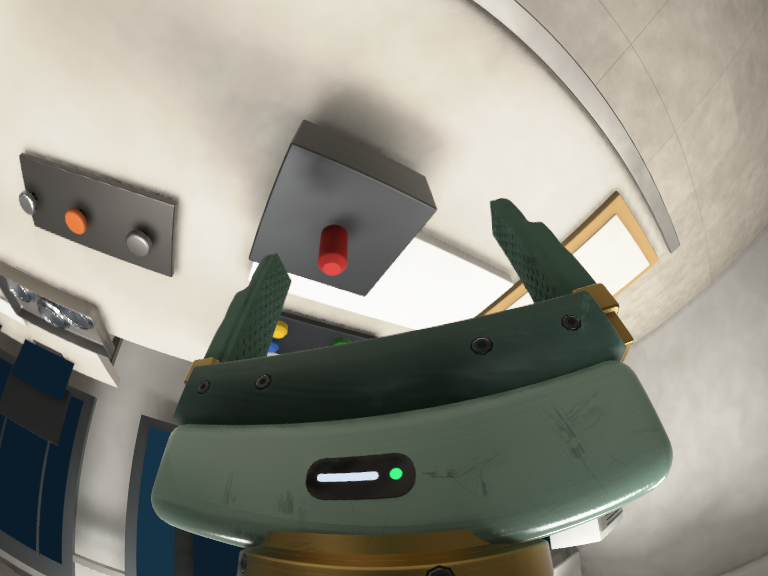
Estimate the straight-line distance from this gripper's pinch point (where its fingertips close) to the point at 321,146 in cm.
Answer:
8.2

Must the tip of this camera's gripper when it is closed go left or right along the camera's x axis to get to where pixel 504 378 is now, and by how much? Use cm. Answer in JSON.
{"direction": "right", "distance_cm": 2.3}

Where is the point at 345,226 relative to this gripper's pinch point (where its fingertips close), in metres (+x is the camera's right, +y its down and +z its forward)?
(-0.027, -0.021, 0.062)

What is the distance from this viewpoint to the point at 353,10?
5.93 inches

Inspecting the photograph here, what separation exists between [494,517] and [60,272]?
618 millimetres

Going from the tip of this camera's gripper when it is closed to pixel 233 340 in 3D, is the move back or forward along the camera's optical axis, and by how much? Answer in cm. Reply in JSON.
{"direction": "back", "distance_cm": 4.7}

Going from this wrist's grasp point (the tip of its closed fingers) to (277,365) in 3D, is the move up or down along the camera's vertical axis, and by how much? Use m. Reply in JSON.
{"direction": "down", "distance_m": 0.042}

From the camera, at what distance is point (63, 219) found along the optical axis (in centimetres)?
22.1

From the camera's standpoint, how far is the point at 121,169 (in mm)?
212

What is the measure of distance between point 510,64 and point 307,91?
16.5 centimetres

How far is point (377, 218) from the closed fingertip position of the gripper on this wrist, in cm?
6.4

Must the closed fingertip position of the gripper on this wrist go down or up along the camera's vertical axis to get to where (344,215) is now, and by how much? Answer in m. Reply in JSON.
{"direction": "up", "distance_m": 0.027}

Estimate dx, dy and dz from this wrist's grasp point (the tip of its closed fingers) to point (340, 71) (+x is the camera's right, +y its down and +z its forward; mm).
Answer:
(-33, -141, 37)

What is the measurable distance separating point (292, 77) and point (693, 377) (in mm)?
4079

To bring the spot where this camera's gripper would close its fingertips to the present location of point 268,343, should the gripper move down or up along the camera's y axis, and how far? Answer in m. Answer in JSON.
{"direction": "down", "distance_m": 0.048}

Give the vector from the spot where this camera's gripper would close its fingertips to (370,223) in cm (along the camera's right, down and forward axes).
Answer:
(-0.9, -2.3, 6.2)

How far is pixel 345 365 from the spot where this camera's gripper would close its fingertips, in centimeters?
9.6

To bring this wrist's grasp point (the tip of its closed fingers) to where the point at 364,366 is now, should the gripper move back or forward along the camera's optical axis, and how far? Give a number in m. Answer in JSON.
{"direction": "back", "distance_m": 0.088}

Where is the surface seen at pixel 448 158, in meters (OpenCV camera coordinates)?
(0.058, -0.117, 0.253)

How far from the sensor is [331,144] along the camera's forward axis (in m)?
0.19
